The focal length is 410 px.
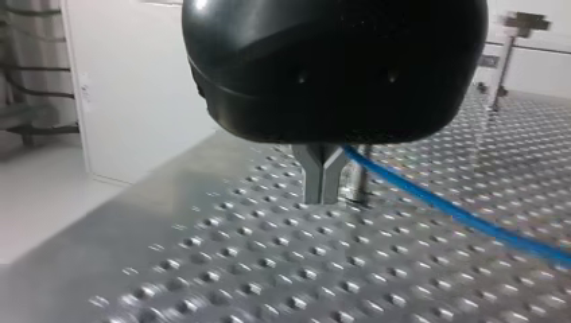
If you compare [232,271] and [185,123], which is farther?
[185,123]

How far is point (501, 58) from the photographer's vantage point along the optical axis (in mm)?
494

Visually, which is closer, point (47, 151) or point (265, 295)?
point (265, 295)

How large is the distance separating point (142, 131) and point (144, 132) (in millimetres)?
12

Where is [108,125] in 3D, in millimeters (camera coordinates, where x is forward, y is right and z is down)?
(1498, -663, -177)

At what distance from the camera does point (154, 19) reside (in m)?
1.272

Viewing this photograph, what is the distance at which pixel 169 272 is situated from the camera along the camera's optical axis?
18.4 centimetres

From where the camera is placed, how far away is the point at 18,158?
5.650ft

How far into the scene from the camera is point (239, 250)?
0.203m

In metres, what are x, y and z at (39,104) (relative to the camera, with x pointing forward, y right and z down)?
(1.781, -1.086, -0.304)

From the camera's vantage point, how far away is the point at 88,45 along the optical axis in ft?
4.549

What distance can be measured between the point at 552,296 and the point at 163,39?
51.43 inches

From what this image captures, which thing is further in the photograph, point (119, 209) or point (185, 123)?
point (185, 123)

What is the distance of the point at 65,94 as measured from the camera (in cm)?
176.4

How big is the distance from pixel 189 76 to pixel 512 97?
3.236 ft

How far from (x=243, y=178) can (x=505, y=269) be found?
164 millimetres

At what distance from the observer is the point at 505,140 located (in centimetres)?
40.6
